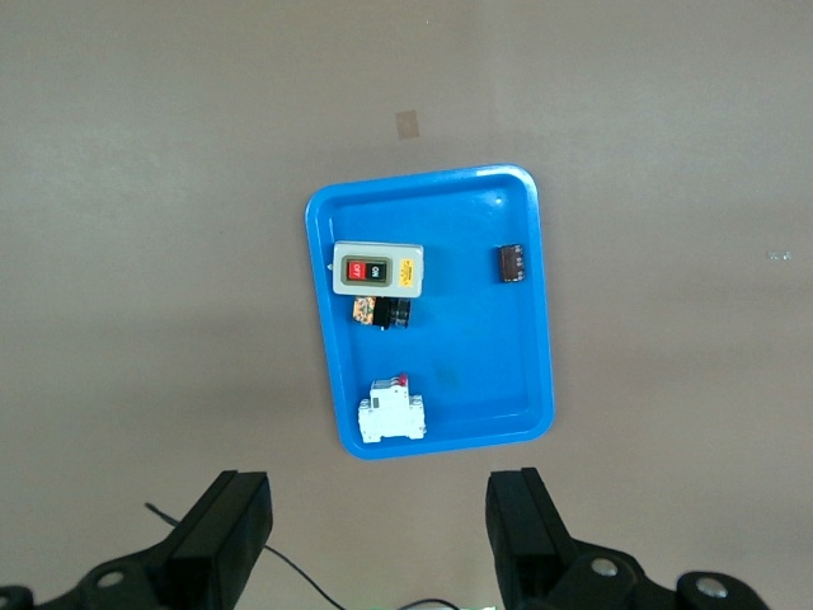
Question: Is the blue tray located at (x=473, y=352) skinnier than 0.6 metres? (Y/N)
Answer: Y.

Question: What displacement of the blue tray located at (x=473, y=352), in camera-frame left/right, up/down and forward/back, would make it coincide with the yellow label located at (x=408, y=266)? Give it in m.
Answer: Left by 0.080 metres; up by 0.101 metres; back by 0.072 metres.

